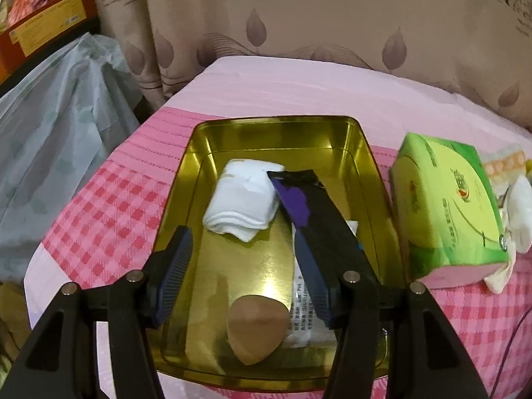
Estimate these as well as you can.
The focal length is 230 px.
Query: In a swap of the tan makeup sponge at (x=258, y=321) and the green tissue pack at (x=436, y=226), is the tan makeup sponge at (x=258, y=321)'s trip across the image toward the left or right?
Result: Right
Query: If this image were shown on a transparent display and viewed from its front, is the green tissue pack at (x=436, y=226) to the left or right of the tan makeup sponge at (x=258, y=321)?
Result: Right
